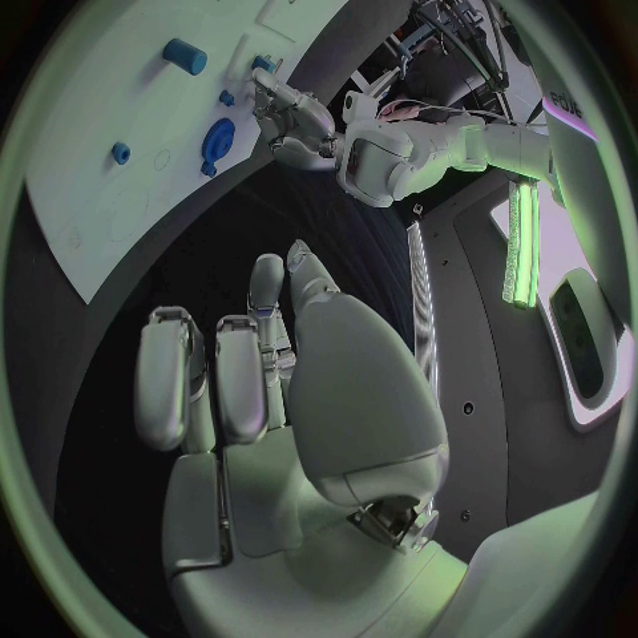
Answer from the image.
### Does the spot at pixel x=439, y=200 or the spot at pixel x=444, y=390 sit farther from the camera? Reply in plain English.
Of the pair the spot at pixel x=439, y=200 and the spot at pixel x=444, y=390, the one farther out is the spot at pixel x=439, y=200.

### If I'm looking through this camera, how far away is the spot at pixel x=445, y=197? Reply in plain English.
Looking through the camera, the spot at pixel x=445, y=197 is about 2.28 metres away.

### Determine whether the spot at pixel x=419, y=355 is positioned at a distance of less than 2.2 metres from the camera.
Yes

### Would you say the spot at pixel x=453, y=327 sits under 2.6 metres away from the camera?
Yes

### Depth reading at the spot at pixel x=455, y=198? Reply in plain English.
Measured from the camera, the spot at pixel x=455, y=198 is 2.13 metres away.

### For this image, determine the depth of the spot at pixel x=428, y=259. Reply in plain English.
The camera sees the spot at pixel x=428, y=259 at a depth of 2.12 metres.

